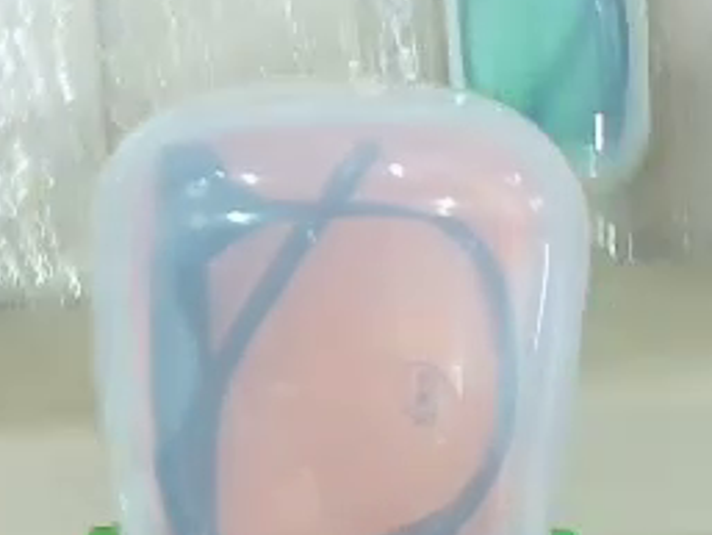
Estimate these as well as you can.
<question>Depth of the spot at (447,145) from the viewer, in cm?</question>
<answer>12.0</answer>
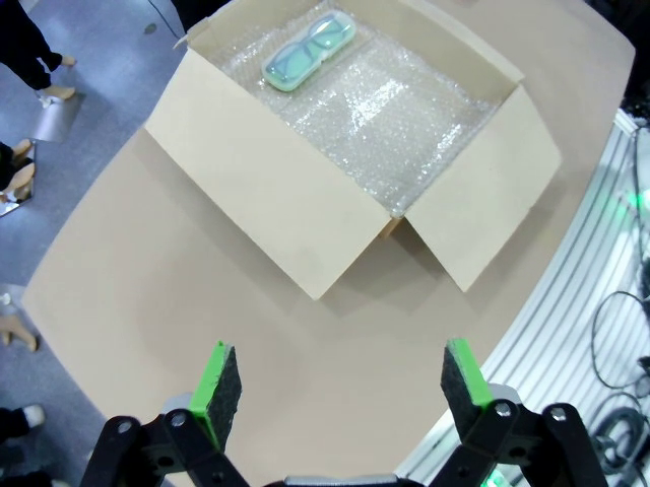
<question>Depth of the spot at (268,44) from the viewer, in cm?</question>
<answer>50.9</answer>
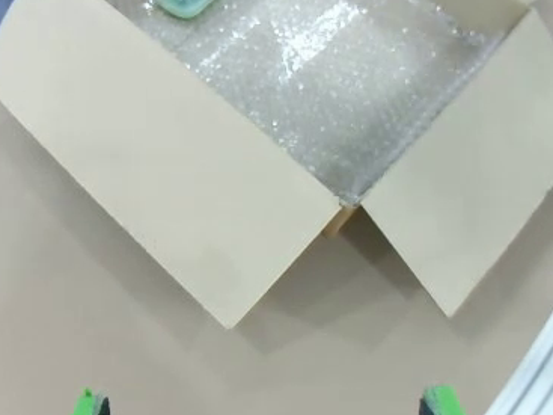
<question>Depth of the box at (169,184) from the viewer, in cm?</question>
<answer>40.0</answer>
